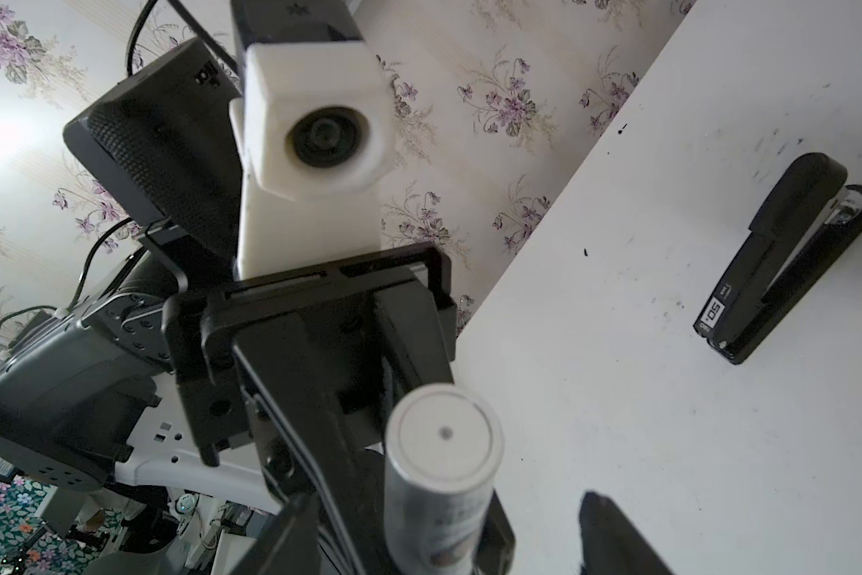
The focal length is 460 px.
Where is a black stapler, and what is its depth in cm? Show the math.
Position in the image: (814, 215)
Opposite edges: (749, 231), (810, 286)
Apparent span = √((810 − 749)² + (286 − 231)²) = 82 px
True span ≈ 5.8 cm
Distance = focal length × true span / apparent span = 460 × 5.8 / 82 = 32.5 cm
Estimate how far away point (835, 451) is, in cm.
28.3
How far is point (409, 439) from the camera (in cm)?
8.9
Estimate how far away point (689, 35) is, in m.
0.615
